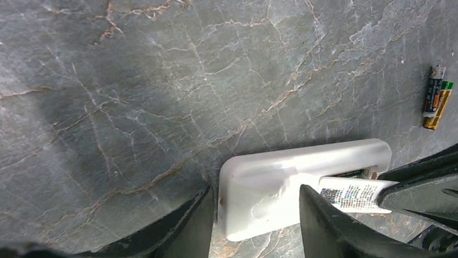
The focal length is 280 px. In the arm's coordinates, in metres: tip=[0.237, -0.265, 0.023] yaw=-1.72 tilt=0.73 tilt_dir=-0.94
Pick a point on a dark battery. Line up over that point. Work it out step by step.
Dark battery: at (437, 69)
Where the gripper would land: (255, 191)
Gap right in the image ≈ 0.176 m
Gap up in the image ≈ 0.053 m
Image right, in the arm's axes = (cos(yaw), sin(yaw)) = (cos(-1.72), sin(-1.72)) = (-0.149, -0.989)
Image up, in the arm's axes = (-sin(yaw), cos(yaw)) = (0.989, -0.149)
Move = gap right × image right + gap up × image up = 0.176 × (-0.149, -0.989) + 0.053 × (0.989, -0.149) = (0.026, -0.182) m
Goal = tip + move = (0.237, -0.265) + (0.026, -0.182) = (0.263, -0.447) m
Length of the move = √(0.026² + (-0.182)²) = 0.184 m
Lined up before moving (within 0.02 m)? 0.184 ≥ 0.02, so no
